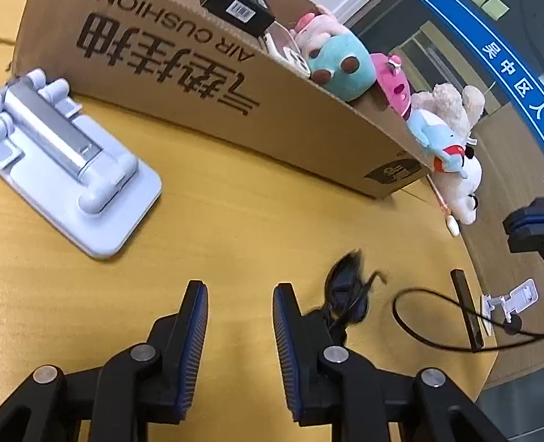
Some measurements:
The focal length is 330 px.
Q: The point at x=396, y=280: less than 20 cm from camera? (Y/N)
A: N
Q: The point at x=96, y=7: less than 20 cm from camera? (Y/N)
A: Y
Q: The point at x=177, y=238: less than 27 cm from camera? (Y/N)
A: Y
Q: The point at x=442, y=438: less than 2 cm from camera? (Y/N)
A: N
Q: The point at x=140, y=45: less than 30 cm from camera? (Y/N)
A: Y
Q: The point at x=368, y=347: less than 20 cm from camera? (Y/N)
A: N
